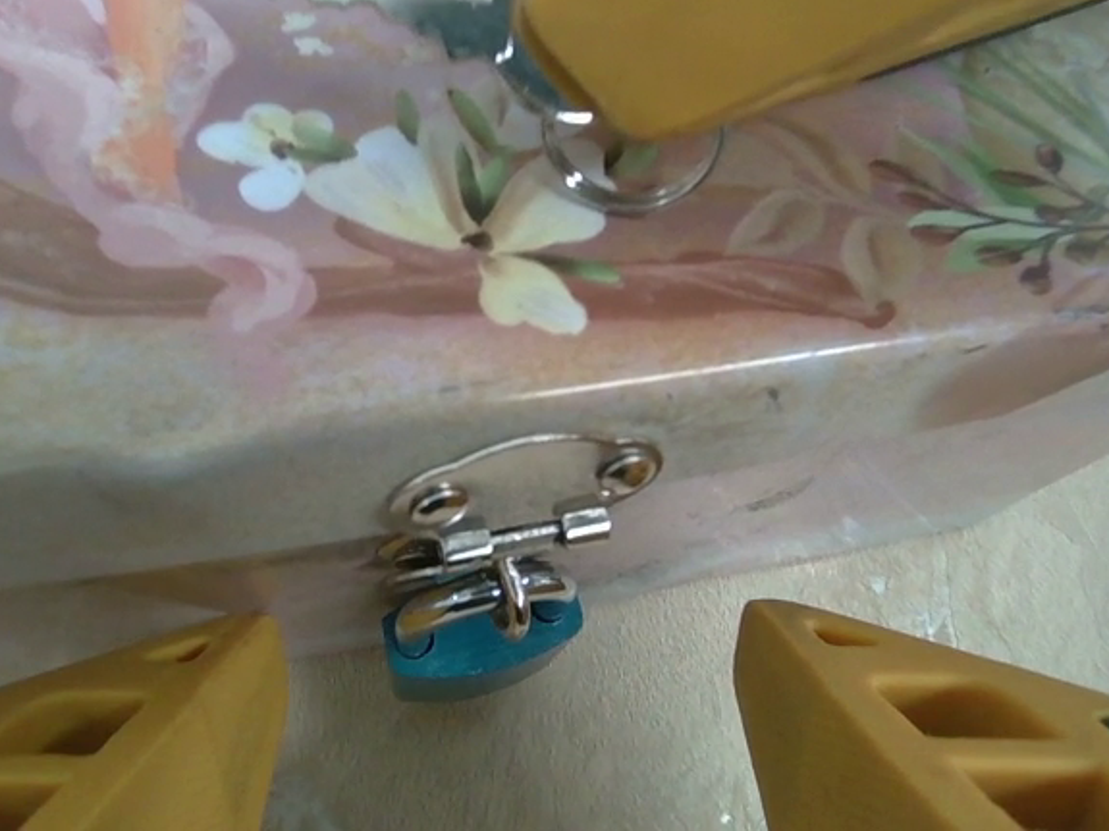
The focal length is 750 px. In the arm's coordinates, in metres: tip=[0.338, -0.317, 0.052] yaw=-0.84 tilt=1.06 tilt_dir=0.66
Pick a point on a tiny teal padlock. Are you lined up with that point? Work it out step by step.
Tiny teal padlock: pixel (479, 643)
Where the gripper would land, going straight down: (503, 637)
Offset right in the picture ≈ -0.003 m
Offset up in the picture ≈ -0.001 m
Picture right, in the arm's axes = (cos(yaw), sin(yaw)) = (cos(-0.84), sin(-0.84)) = (0.667, -0.745)
Picture up, in the arm's axes = (-sin(yaw), cos(yaw)) = (0.745, 0.667)
Move = offset right × picture right + offset up × picture up = -0.003 × (0.667, -0.745) + (-0.001) × (0.745, 0.667) = (-0.003, 0.002) m
Target = tip + move = (0.338, -0.317) + (-0.003, 0.002) = (0.335, -0.315) m
Length of the move = √((-0.003)² + 0.002²) = 0.004 m
Lined up (within 0.02 m)? 0.004 < 0.02, so yes
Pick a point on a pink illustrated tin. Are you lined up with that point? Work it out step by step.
Pink illustrated tin: pixel (178, 292)
Where the gripper would land, going straight down: (503, 637)
Offset right in the picture ≈ -0.032 m
Offset up in the picture ≈ 0.011 m
Picture right, in the arm's axes = (cos(yaw), sin(yaw)) = (cos(-0.84), sin(-0.84)) = (0.667, -0.745)
Picture up, in the arm's axes = (-sin(yaw), cos(yaw)) = (0.745, 0.667)
Move = offset right × picture right + offset up × picture up = -0.032 × (0.667, -0.745) + 0.011 × (0.745, 0.667) = (-0.013, 0.031) m
Target = tip + move = (0.338, -0.317) + (-0.013, 0.031) = (0.325, -0.286) m
Length of the move = √((-0.013)² + 0.031²) = 0.034 m
Lined up (within 0.02 m)? 0.034 ≥ 0.02, so no
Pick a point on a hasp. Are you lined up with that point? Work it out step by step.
Hasp: pixel (506, 531)
Where the gripper would land, going straight down: (503, 637)
Offset right in the picture ≈ -0.003 m
Offset up in the picture ≈ 0.005 m
Picture right, in the arm's axes = (cos(yaw), sin(yaw)) = (cos(-0.84), sin(-0.84)) = (0.667, -0.745)
Picture up, in the arm's axes = (-sin(yaw), cos(yaw)) = (0.745, 0.667)
Move = offset right × picture right + offset up × picture up = -0.003 × (0.667, -0.745) + 0.005 × (0.745, 0.667) = (0.002, 0.006) m
Target = tip + move = (0.338, -0.317) + (0.002, 0.006) = (0.340, -0.311) m
Length of the move = √(0.002² + 0.006²) = 0.006 m
Lined up (within 0.02 m)? 0.006 < 0.02, so yes
